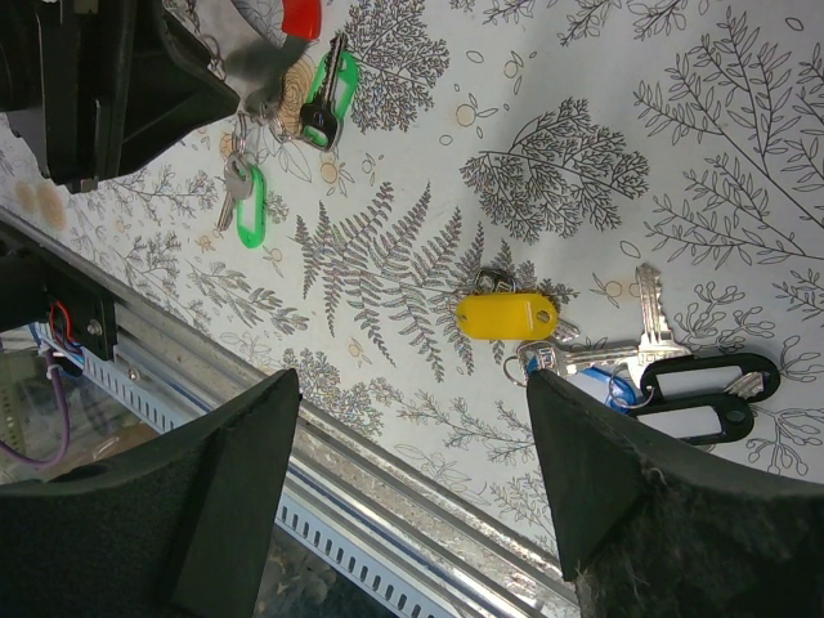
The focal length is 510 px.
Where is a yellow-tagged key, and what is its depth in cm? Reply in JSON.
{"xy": [519, 316], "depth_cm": 22.5}
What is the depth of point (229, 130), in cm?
28.4
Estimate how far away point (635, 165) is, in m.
0.19
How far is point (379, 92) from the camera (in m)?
0.23
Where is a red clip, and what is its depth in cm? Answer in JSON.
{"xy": [301, 26], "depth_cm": 23.3}
